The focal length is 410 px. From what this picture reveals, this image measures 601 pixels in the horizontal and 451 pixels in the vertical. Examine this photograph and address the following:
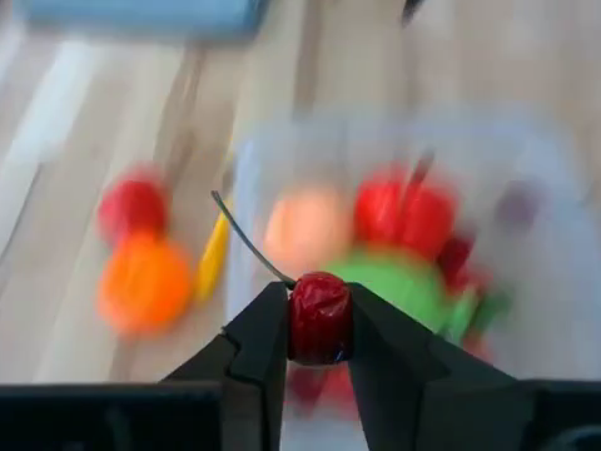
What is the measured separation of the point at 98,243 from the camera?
267 mm

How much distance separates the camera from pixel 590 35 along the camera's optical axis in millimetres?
351

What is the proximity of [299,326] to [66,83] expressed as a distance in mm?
350

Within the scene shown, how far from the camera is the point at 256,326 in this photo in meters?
0.077

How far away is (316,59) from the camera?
344 mm

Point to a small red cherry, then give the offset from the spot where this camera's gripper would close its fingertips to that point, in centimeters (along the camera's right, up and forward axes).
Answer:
(319, 307), offset (0.1, 0.2, -2.1)

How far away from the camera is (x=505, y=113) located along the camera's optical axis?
12.39 inches

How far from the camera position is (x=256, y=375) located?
5.9cm

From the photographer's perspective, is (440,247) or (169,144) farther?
(169,144)

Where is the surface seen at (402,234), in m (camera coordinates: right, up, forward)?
(0.054, -0.005, 0.221)

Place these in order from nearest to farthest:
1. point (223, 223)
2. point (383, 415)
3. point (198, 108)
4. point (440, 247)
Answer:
1. point (383, 415)
2. point (440, 247)
3. point (223, 223)
4. point (198, 108)

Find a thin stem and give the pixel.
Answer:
(246,242)

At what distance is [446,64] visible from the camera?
339 millimetres

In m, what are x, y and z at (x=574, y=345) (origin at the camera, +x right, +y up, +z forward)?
(0.155, -0.068, 0.237)

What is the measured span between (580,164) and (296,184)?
0.199 metres

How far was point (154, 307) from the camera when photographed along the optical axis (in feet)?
0.710

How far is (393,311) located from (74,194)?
0.274 meters

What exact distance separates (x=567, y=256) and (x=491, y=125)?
108 millimetres

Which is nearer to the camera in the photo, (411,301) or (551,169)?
(411,301)
